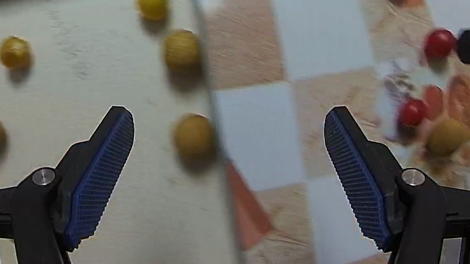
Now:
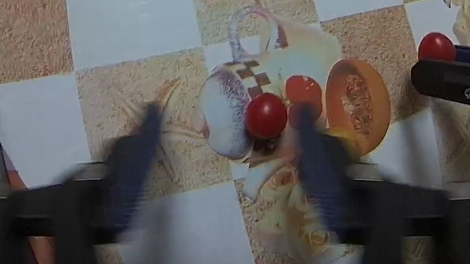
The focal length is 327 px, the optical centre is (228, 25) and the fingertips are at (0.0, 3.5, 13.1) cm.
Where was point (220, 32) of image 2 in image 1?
[384, 54]
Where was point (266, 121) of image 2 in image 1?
[412, 116]
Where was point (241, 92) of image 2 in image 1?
[399, 96]
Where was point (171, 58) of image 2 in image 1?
[355, 72]
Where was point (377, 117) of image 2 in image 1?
out of view
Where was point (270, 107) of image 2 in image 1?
[415, 106]
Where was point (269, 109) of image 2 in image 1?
[414, 107]
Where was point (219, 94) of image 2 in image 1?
[387, 97]
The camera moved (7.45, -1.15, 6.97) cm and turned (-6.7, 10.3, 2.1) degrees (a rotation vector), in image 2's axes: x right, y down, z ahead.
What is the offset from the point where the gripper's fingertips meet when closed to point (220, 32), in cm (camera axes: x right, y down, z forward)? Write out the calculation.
Match in image 1: (384, 54)
Lens distortion: too large to triangulate
Depth by eye ≈ 15.9 cm
Right of the camera = (x - centre x) * depth / focal length = (220 - 228) * 15.9 / 327 = -0.4 cm
Down from the camera = (y - centre y) * depth / focal length = (32 - 25) * 15.9 / 327 = 0.3 cm
From the fingertips = (right, down, depth) - fingertips = (-0.4, 0.3, 15.9) - (0.0, 3.5, 13.1) = (-0.4, -3.2, 2.8) cm
Is that point where the fingertips would close? no
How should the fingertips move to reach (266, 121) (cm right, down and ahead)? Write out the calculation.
Match in image 1: (412, 116)
Lens distortion: too large to triangulate
Depth by eye ≈ 13.7 cm
Right of the camera ≈ 1.6 cm
Down from the camera ≈ 4.2 cm
From the fingertips = (right, down, depth) - fingertips = (1.6, 4.2, 13.7) - (0.0, 3.5, 13.1) = (1.6, 0.7, 0.6) cm
Is that point where the fingertips would close? yes
